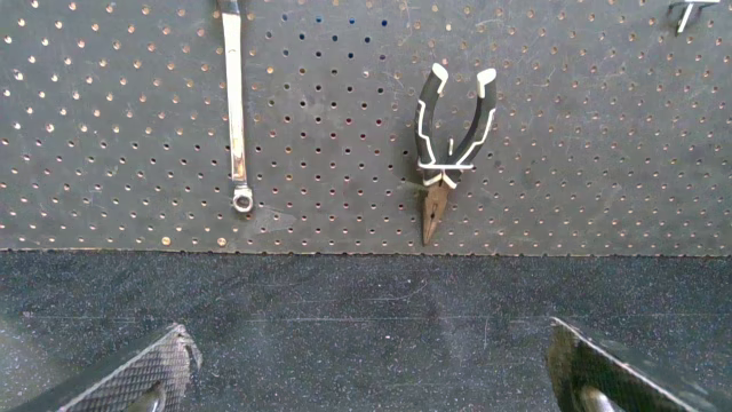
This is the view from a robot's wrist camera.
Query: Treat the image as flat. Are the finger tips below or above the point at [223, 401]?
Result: Above.
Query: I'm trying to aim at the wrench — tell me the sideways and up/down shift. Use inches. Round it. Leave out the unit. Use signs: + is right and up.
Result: (-4, 3)
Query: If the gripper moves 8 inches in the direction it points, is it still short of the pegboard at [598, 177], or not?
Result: Yes.
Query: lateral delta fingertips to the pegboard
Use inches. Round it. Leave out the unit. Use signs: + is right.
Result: 8
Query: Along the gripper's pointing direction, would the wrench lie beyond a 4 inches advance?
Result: Yes.
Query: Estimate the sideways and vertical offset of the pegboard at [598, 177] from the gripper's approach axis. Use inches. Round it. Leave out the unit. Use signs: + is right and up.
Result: (8, -2)
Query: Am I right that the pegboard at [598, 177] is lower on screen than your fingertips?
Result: No.
